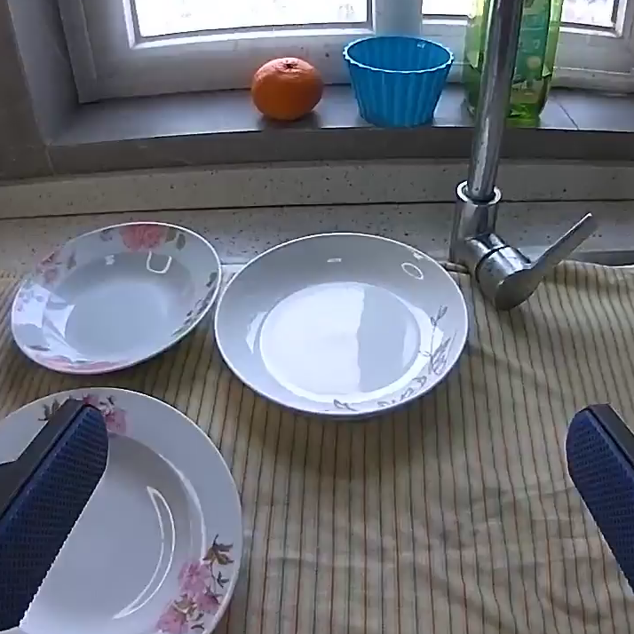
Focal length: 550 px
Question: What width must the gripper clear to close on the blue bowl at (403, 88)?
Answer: 3.7 inches

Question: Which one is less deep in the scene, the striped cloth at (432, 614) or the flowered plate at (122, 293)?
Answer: The striped cloth

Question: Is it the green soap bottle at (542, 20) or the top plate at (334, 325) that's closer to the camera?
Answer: The top plate

